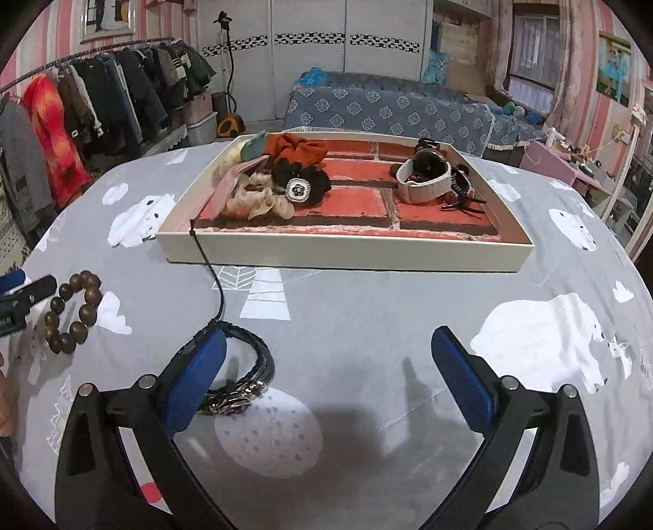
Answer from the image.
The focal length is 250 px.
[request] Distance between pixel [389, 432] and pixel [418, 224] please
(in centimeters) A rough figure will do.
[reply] 19 cm
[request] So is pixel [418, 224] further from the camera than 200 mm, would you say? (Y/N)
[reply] Y
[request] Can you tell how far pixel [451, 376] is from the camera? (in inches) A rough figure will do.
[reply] 3 in
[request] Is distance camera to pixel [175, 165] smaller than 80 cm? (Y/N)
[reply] Y
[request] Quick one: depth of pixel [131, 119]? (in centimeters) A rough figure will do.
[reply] 104 cm
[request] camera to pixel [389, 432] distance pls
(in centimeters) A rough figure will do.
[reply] 11 cm
